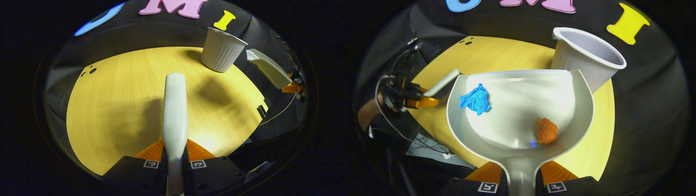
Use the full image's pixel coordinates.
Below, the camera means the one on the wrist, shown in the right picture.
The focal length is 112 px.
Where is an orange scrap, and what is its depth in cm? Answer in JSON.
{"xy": [546, 130], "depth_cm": 14.5}
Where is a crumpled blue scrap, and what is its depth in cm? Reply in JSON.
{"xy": [475, 98], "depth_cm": 16.8}
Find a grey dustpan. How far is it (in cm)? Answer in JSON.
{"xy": [521, 108], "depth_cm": 16.6}
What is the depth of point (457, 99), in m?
0.16
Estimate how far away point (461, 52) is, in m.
0.33
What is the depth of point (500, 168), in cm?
10.2
